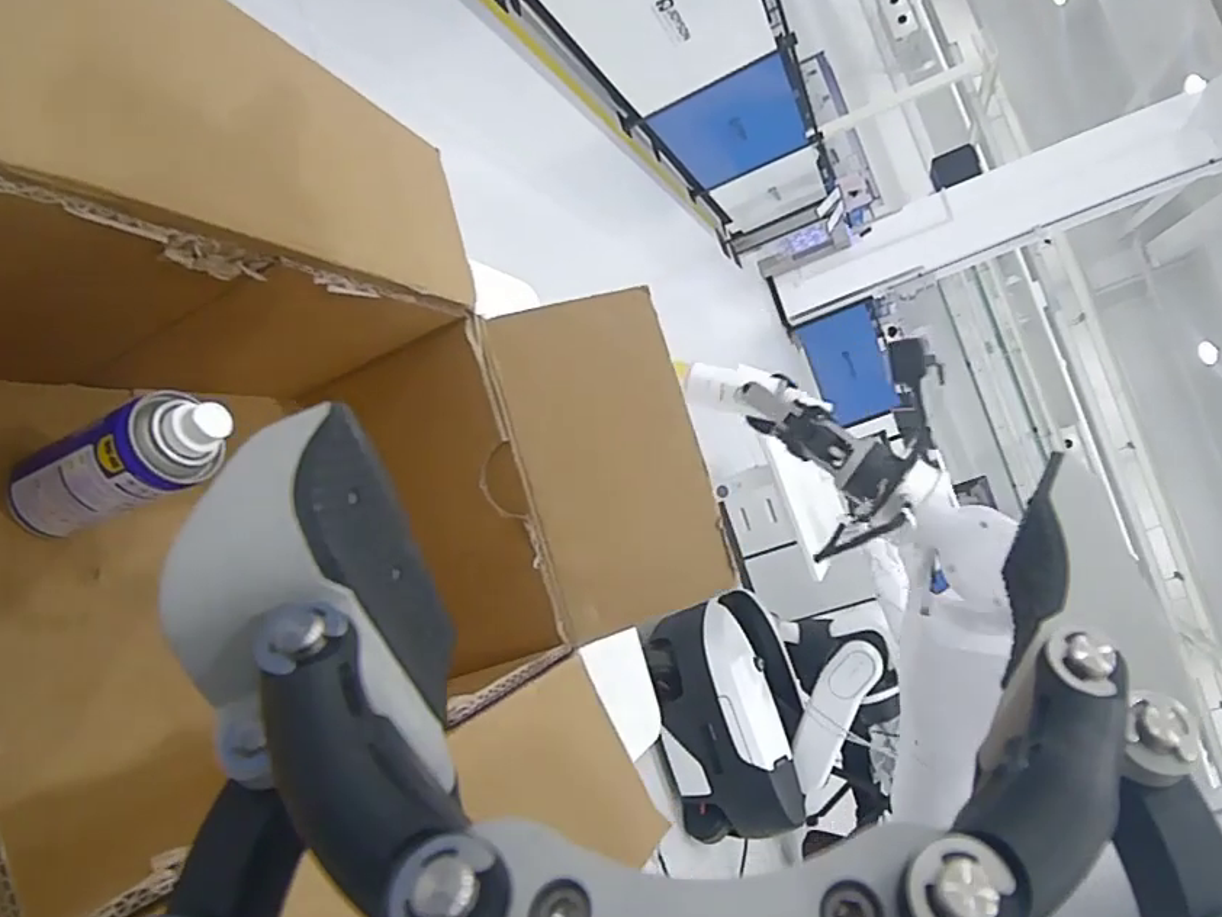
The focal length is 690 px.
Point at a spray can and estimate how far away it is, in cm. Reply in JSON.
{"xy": [109, 467], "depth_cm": 28.9}
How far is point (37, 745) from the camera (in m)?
0.29
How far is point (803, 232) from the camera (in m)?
6.16
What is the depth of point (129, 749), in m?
0.32
